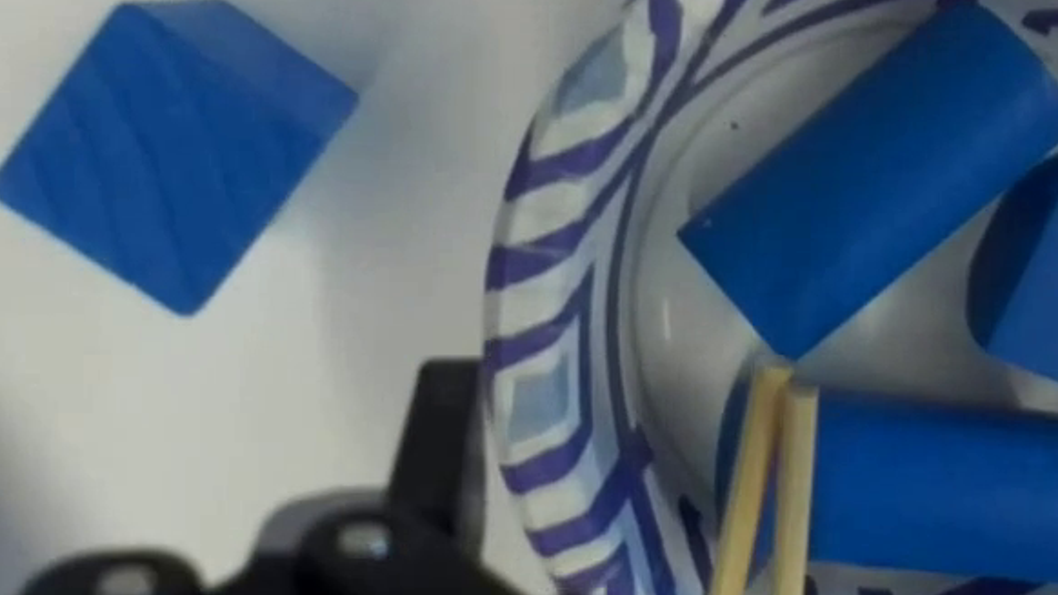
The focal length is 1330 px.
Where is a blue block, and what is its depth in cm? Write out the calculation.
Position in the image: (186, 122)
Opposite edges: (69, 68), (272, 216)
Apparent span = √((272 − 69)² + (216 − 68)²) = 251 px
Real span ≈ 3.0 cm
Distance = focal length × real span ÷ apparent span = 1330 × 3.0 ÷ 251 = 15.9 cm
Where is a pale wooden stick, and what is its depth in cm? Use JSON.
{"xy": [768, 386], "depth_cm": 20.9}
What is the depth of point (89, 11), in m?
0.215
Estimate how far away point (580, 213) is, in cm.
18.9
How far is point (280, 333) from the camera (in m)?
0.229
